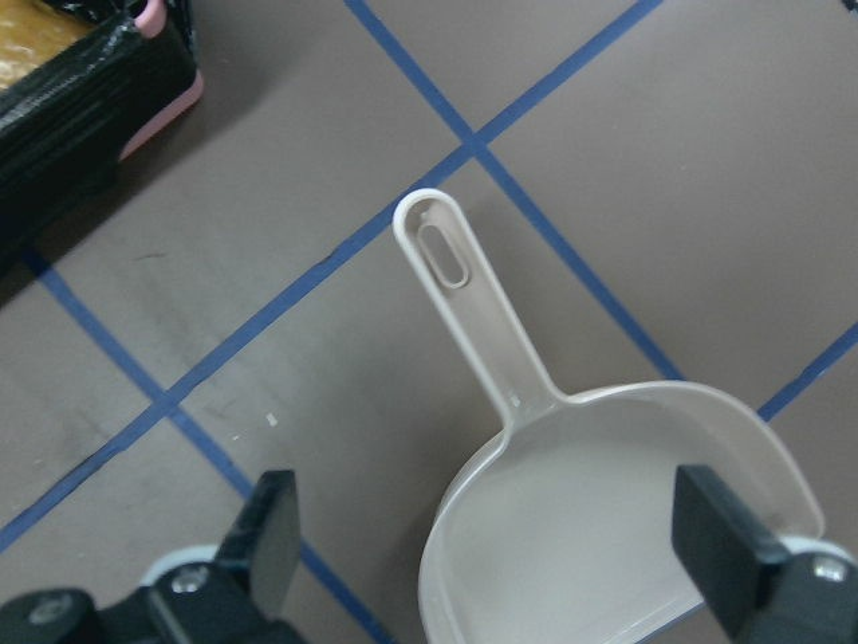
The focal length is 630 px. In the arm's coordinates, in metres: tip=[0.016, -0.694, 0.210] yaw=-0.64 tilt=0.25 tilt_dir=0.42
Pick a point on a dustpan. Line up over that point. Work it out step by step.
Dustpan: at (550, 550)
Where the gripper would land: (423, 390)
Offset right in the image ~ 0.074 m
Offset up in the image ~ -0.097 m
Image right, in the arm's axes = (cos(yaw), sin(yaw)) = (cos(-0.64), sin(-0.64)) = (0.802, -0.597)
Image up, in the arm's axes = (-sin(yaw), cos(yaw)) = (0.597, 0.802)
Move = offset right * image right + offset up * image up = 0.074 * (0.802, -0.597) + (-0.097) * (0.597, 0.802) = (0.001, -0.122) m
Goal = tip + move = (0.016, -0.694) + (0.001, -0.122) = (0.017, -0.816) m
Distance to move = sqrt(0.001**2 + (-0.122)**2) = 0.122 m
Lined up to begin with (within 0.02 m)? 0.122 >= 0.02, so no
